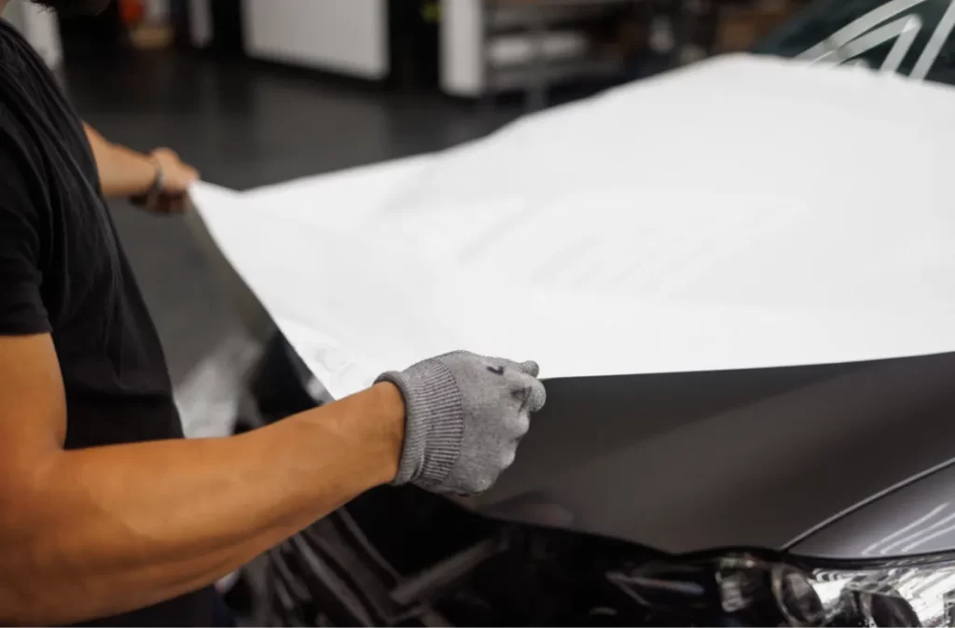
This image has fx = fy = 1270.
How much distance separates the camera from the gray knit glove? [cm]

100.4 centimetres

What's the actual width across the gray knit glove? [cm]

11.1 centimetres

